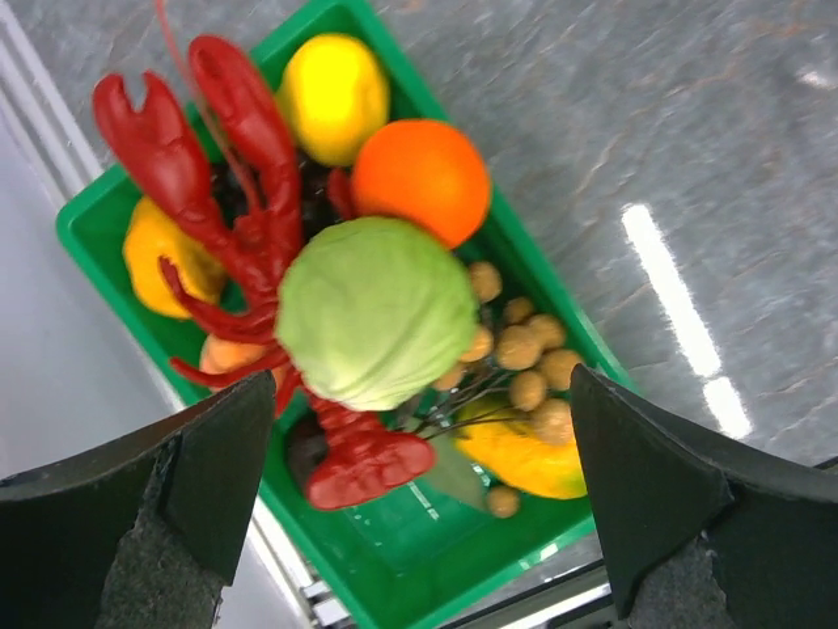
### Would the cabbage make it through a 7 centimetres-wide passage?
no

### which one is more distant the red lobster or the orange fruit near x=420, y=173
It would be the red lobster.

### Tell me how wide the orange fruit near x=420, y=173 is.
7.5 centimetres

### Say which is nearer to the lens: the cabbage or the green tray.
The cabbage is closest.

